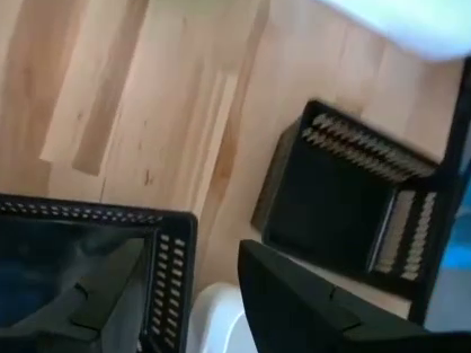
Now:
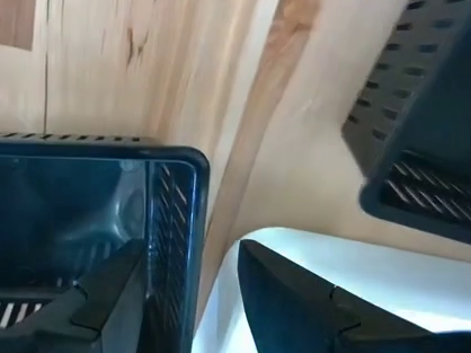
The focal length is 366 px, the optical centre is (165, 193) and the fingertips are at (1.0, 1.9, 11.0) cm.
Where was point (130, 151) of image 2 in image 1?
[148, 213]
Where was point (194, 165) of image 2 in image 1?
[191, 217]
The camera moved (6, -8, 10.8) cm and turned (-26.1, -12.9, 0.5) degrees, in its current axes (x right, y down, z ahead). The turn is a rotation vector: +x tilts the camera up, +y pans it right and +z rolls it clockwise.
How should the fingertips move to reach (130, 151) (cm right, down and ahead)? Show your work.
In image 1: (148, 213)
Lens distortion: small
Corrected for the turn = (148, 213) rotated by (26.1, 12.9, -0.5) degrees = (234, 36)
Shift in y = 36 - 151 = -115 px
Pixels from centre = 36 - 193 = -157 px
Depth = (focal length * move down - pixels from centre * move ahead) / shift = (366 * (-8) - (-157) * 10.8) / (-115) = (-2928 - (-1695.6)) / (-115) = -1232.4 / (-115) = 10.7 cm
Right of the camera = (x - centre x) * depth / focal length = (130 - 165) * 10.7 / 366 = -1.0 cm
Down from the camera = (y - centre y) * depth / focal length = (151 - 193) * 10.7 / 366 = -1.2 cm
From the fingertips = (right, down, depth) - fingertips = (-1.0, -1.2, 10.7) - (1.0, 1.9, 11.0) = (-2.0, -3.1, -0.3) cm
If I closed now, would that point be between the fingertips? no
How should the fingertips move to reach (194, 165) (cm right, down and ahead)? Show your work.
In image 1: (191, 217)
Lens distortion: small
Corrected for the turn = (191, 217) rotated by (26.1, 12.9, -0.5) degrees = (283, 38)
Shift in y = 38 - 165 = -127 px
Pixels from centre = 38 - 193 = -155 px
Depth = (focal length * move down - pixels from centre * move ahead) / shift = (366 * (-8) - (-155) * 10.8) / (-127) = (-2928 - (-1674)) / (-127) = -1254 / (-127) = 9.9 cm
Right of the camera = (x - centre x) * depth / focal length = (194 - 165) * 9.9 / 366 = 0.8 cm
Down from the camera = (y - centre y) * depth / focal length = (165 - 193) * 9.9 / 366 = -0.8 cm
From the fingertips = (right, down, depth) - fingertips = (0.8, -0.8, 9.9) - (1.0, 1.9, 11.0) = (-0.2, -2.7, -1.1) cm
If I closed now, would that point be between the fingertips? no
